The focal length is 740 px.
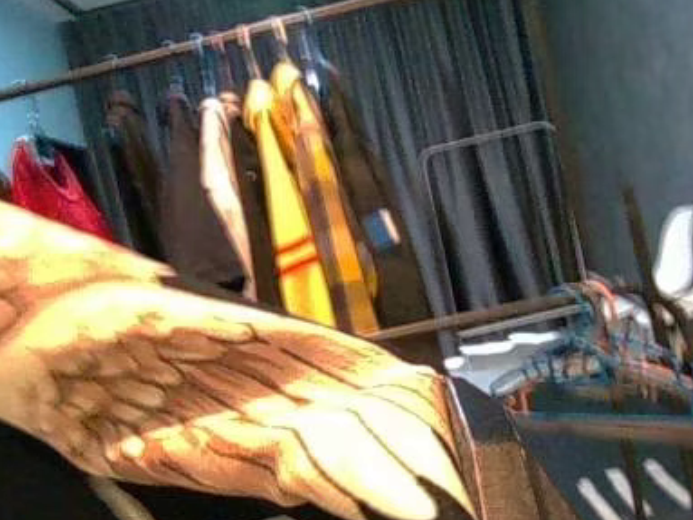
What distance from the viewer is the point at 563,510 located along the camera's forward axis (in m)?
0.075

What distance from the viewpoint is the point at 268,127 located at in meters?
0.987

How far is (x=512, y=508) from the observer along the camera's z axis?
0.073m

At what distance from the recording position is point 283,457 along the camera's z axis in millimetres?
81

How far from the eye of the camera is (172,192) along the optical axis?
99.1 centimetres

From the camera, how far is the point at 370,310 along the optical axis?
0.952 metres

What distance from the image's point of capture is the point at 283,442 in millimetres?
82

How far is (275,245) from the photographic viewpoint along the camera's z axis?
0.969 metres
